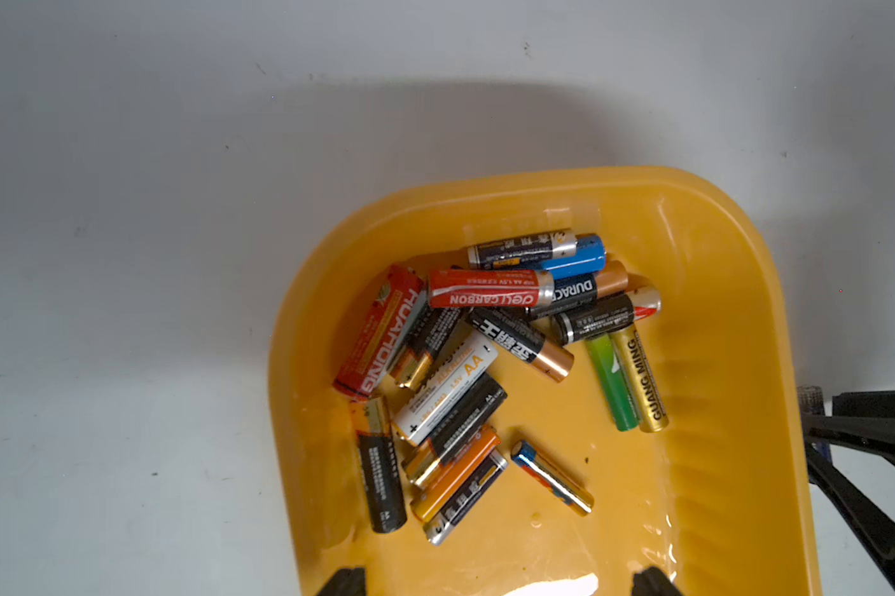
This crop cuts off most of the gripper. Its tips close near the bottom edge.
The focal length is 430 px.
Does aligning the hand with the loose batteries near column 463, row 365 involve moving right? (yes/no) no
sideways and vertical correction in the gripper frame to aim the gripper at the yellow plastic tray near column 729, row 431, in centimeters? right: 9.4 cm; down: 2.2 cm
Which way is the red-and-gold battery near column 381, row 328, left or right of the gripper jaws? left
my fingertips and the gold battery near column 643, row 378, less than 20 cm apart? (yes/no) yes
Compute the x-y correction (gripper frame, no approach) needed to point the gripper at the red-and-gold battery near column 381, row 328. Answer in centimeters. left: 4.3 cm; up: 2.4 cm
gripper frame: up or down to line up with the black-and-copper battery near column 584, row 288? up
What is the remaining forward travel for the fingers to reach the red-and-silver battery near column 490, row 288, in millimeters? approximately 85 mm
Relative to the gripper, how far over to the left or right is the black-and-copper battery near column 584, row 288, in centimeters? right: 3.4 cm
